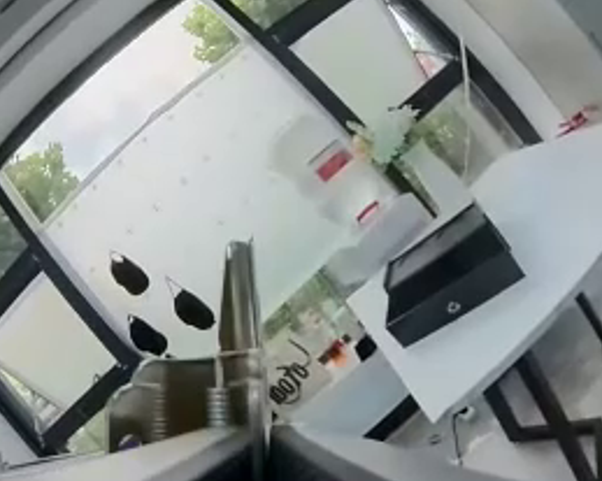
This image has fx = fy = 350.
Query: Which is further off, the table at 589,212 or the spot at pixel 142,263? Use a full sentence.
Result: Given the table at 589,212 and the spot at pixel 142,263, the farther one from the lens is the spot at pixel 142,263.
Query: Does the spot at pixel 91,63 or the container at 449,275 sit farther from the camera? Use a full sentence.
Result: Comparing the spot at pixel 91,63 with the container at 449,275, the object at greater depth is the spot at pixel 91,63.
Query: How far does the spot at pixel 117,200 lie from the point of view of this shot, in meters? Use a full sentence.
Result: From the viewpoint of this photo, the spot at pixel 117,200 is 1.78 meters away.
Query: depth of the spot at pixel 549,331
Give it in meters. Use a full sentence.
Result: Seen from the camera, the spot at pixel 549,331 lies at a depth of 1.32 meters.
Query: The container at 449,275 to the table at 589,212, how far, in meters? Use a full sentence.
Result: A straight line from the container at 449,275 to the table at 589,212 would be 0.25 meters long.
Query: Distance from the spot at pixel 142,263 to the spot at pixel 117,200, in meters? Use a full sentence.
Result: The Euclidean distance from the spot at pixel 117,200 to the spot at pixel 142,263 measures 0.38 meters.
Query: what depth is the spot at pixel 410,303 at
Give it in meters. Use a full sentence.
Result: From the lens, the spot at pixel 410,303 is about 0.59 meters away.
